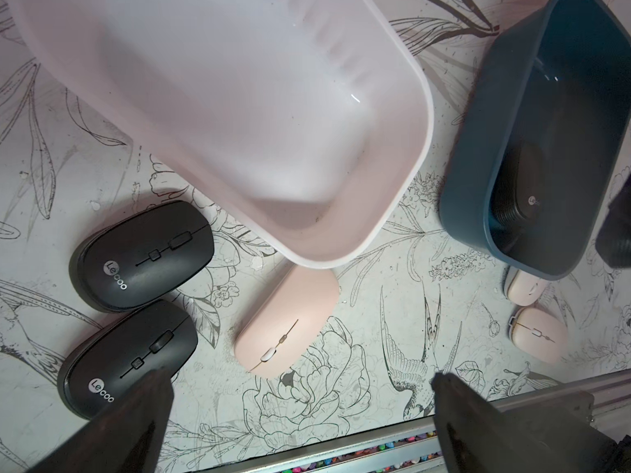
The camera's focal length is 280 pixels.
Which side of the fingers is the pale-pink plastic mouse near (538, 332) on, and how far over?
Answer: About 30.3 cm right, I think.
Camera view: the black mouse near (149, 341) left or right of the gripper?
Answer: My answer: left.
Range to the pale-pink plastic mouse near (538, 332)?
Answer: That's 35.6 cm.
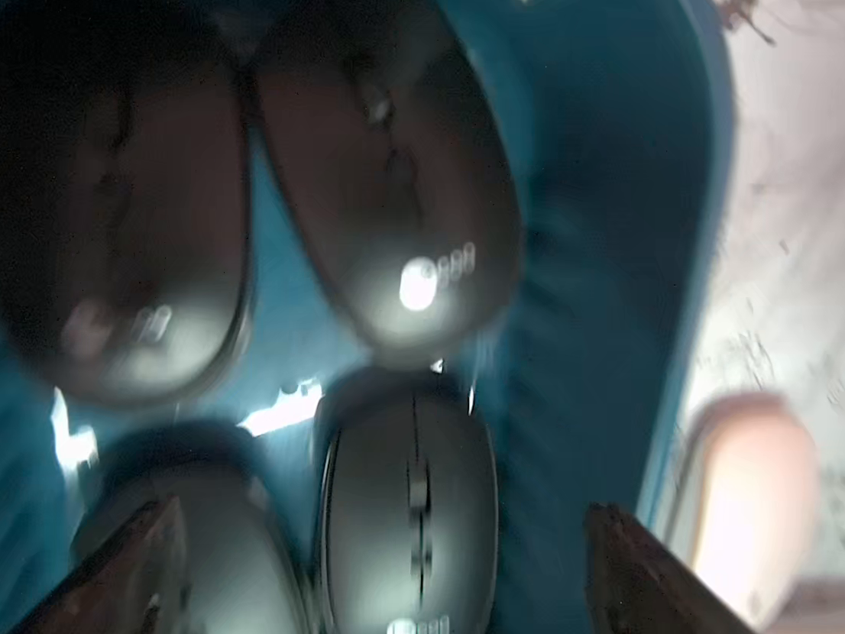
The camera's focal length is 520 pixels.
Range to the black mouse near (383, 143)?
Answer: That's 12.3 cm.
